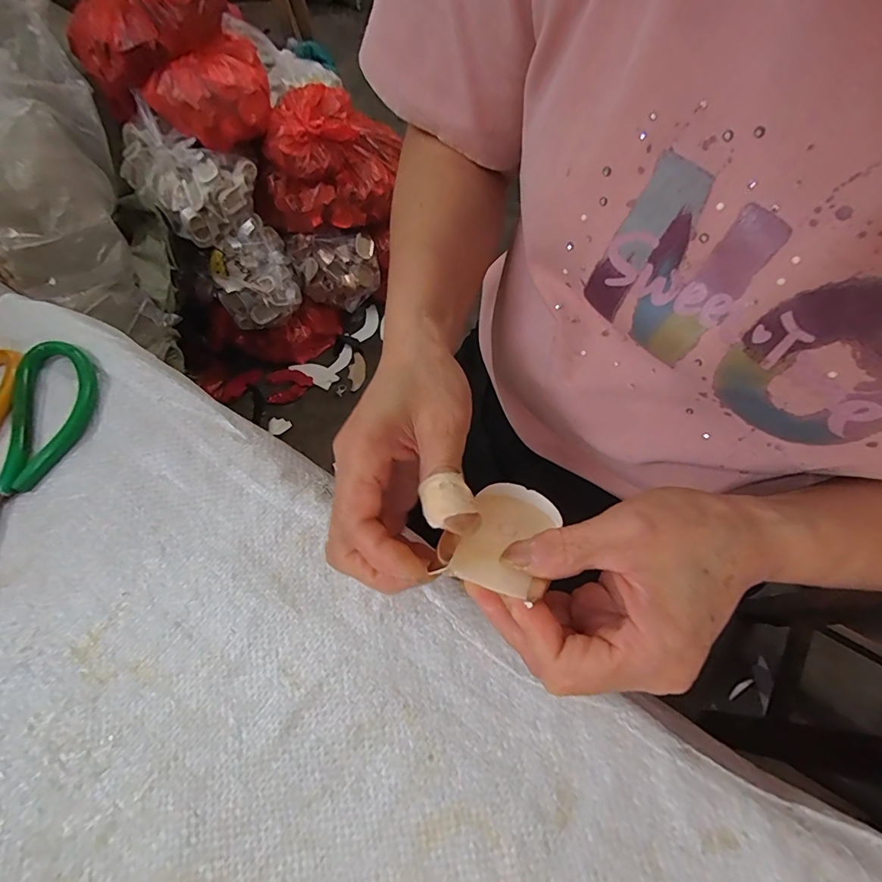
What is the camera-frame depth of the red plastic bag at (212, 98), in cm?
83.5
